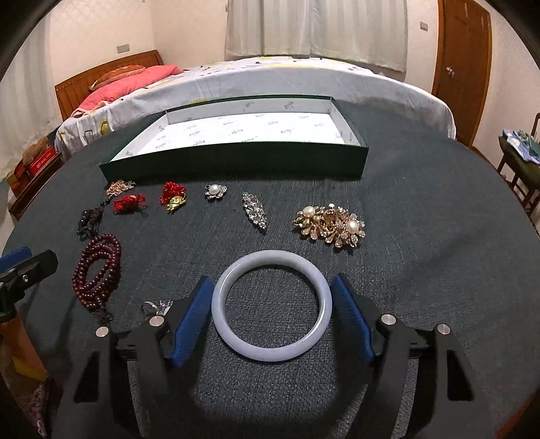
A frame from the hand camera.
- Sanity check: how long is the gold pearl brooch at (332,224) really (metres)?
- 0.053 m
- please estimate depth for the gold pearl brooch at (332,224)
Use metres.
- 0.143 m
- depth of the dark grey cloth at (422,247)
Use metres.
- 0.133 m
